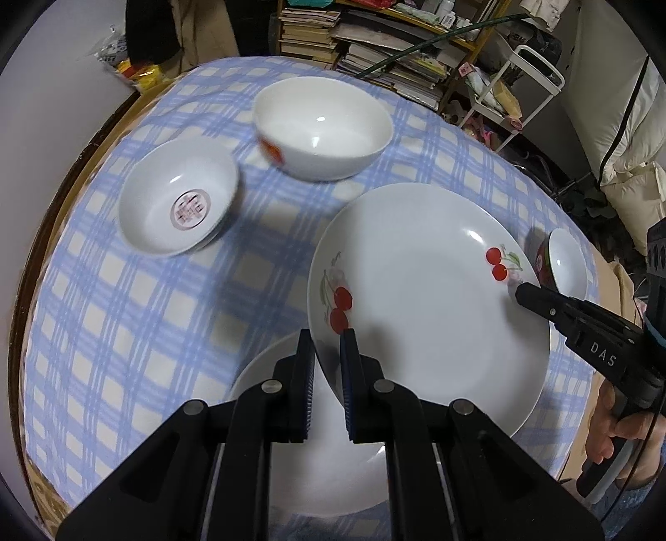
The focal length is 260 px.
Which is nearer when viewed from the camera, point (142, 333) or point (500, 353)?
point (500, 353)

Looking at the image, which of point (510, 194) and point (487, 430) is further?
point (510, 194)

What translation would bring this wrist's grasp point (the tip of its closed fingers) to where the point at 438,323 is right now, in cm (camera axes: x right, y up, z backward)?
(7.4, -0.1, -3.1)

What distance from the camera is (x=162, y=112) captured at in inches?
10.35

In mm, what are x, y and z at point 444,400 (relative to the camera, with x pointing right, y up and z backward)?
(78, -88, -146)

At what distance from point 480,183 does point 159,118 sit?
46.3cm

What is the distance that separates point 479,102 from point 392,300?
2.630ft

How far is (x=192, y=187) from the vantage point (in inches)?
8.54

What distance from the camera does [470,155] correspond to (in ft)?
1.009

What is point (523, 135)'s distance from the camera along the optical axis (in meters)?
0.925

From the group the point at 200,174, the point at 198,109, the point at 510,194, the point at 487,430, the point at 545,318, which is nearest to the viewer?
the point at 487,430

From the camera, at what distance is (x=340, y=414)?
0.646ft

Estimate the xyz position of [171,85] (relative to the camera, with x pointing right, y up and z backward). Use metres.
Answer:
(-0.273, 0.319, -0.291)

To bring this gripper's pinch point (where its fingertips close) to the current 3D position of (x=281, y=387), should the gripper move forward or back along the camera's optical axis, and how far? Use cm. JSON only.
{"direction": "back", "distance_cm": 5.4}

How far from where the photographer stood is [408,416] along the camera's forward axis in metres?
0.062

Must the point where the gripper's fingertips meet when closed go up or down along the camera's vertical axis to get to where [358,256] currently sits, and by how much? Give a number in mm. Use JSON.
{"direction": "up", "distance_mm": 44}

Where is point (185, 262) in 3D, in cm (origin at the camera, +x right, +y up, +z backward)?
(-13.1, 0.8, -20.8)

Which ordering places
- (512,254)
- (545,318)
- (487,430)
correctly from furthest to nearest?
(512,254) → (545,318) → (487,430)

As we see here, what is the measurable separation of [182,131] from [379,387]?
0.334 m

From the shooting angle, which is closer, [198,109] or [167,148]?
[167,148]

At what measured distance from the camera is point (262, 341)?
0.207 meters

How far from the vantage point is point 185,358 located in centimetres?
18.9

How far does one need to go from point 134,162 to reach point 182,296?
200 millimetres

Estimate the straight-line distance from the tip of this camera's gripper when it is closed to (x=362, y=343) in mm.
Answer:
24

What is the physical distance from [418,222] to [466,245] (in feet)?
0.156

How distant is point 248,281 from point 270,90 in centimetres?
19.3

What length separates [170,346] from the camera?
0.616 feet
